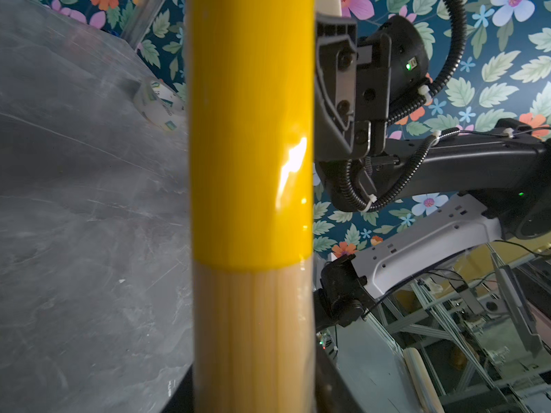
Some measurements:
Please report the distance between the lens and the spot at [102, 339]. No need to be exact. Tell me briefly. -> Somewhere near 20 centimetres.
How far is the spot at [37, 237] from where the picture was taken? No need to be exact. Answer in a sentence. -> I'd say 21 centimetres.
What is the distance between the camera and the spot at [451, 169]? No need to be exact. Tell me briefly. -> Around 27 centimetres.
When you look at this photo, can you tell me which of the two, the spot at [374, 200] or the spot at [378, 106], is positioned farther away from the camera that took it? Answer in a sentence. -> The spot at [374, 200] is the farther one.
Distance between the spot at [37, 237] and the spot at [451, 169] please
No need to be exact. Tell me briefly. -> Around 43 centimetres.
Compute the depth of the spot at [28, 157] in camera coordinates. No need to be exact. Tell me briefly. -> About 24 centimetres.
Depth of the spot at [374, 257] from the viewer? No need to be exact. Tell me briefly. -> About 39 centimetres.
